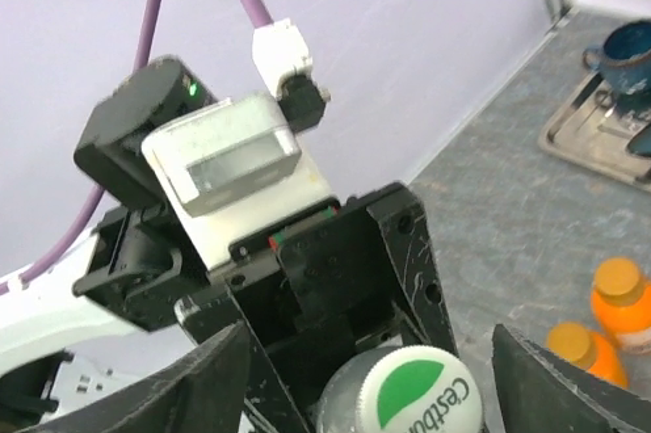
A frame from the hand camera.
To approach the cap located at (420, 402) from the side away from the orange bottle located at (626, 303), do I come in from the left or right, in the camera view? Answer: left
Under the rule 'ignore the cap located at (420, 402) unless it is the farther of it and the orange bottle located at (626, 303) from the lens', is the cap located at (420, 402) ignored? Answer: yes
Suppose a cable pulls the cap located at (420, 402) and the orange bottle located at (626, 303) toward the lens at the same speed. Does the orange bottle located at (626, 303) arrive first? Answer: no
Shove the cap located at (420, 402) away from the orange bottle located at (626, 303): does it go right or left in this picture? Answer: left
